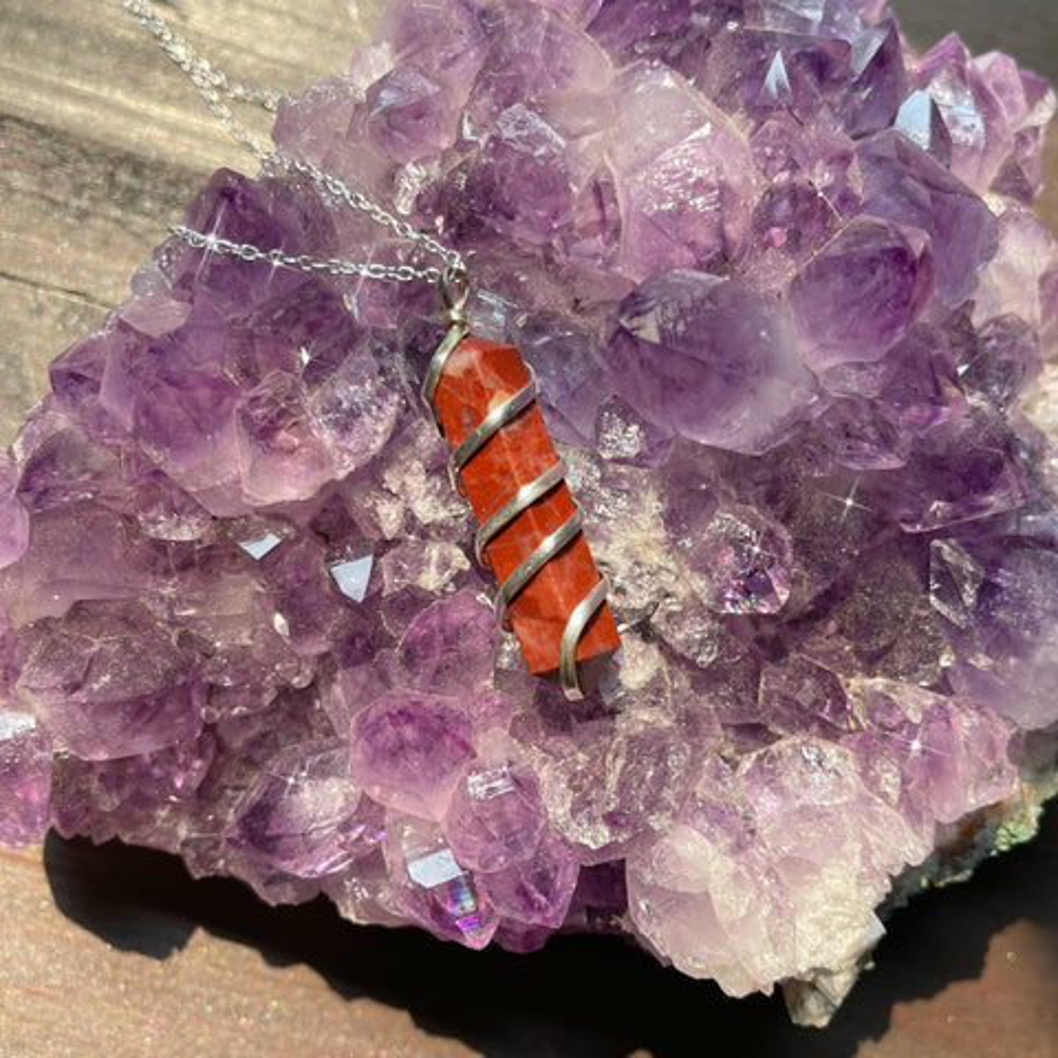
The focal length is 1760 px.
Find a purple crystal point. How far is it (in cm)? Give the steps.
Position in the image: (708, 362)
Opposite edges: (622, 309), (799, 417)
Size in pixels = √((799 − 622)² + (417 − 309)²) = 207 px
True size ≈ 1.9 cm
Distance = focal length × true size / size in pixels = 1760 × 1.9 / 207 = 16.2 cm
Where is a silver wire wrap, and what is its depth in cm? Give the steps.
Position in the image: (521, 499)
Opposite edges: (441, 278), (583, 693)
Size in pixels = √((583 − 441)² + (693 − 278)²) = 439 px
True size ≈ 4.1 cm
Distance = focal length × true size / size in pixels = 1760 × 4.1 / 439 = 16.4 cm
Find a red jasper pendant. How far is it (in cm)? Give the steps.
Position in the image: (521, 503)
Opposite edges: (455, 322), (583, 688)
Size in pixels = √((583 − 455)² + (688 − 322)²) = 388 px
True size ≈ 3.6 cm
Distance = focal length × true size / size in pixels = 1760 × 3.6 / 388 = 16.3 cm
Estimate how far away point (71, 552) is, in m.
0.177
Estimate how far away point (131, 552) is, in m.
0.180
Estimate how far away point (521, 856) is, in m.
0.167
